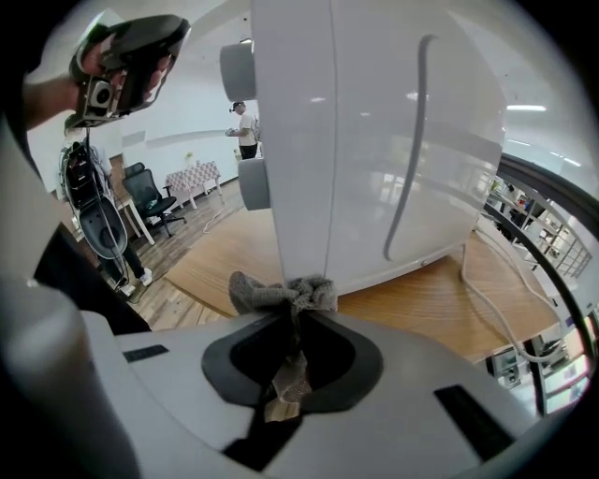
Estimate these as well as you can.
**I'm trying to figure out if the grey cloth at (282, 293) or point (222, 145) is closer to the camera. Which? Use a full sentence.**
From the camera's viewpoint, the closer of the grey cloth at (282, 293) and point (222, 145) is the grey cloth at (282, 293).

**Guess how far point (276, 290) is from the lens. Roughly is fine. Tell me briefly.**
Point (276, 290) appears at a camera distance of 10 centimeters.

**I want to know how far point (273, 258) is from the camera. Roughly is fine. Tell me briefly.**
Looking through the camera, point (273, 258) is about 20 centimeters away.

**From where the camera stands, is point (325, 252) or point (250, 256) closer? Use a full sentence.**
Between point (325, 252) and point (250, 256), the one closer to the camera is point (325, 252).

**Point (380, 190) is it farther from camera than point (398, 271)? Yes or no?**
No

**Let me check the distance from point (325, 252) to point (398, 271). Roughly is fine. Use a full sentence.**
Taking depth into account, point (325, 252) and point (398, 271) are 9 centimeters apart.

